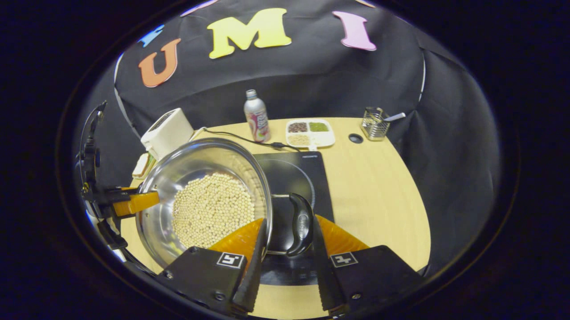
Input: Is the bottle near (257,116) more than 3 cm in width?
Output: yep
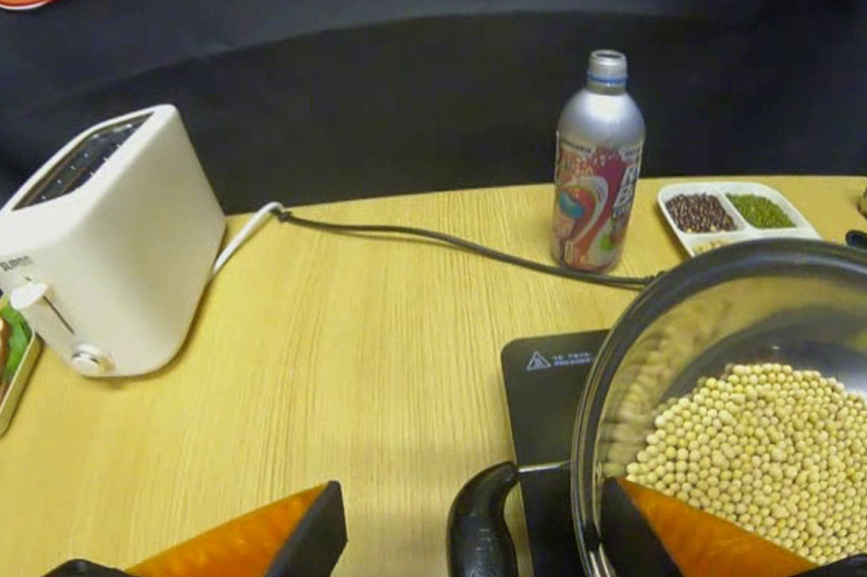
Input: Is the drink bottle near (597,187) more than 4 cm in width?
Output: yep
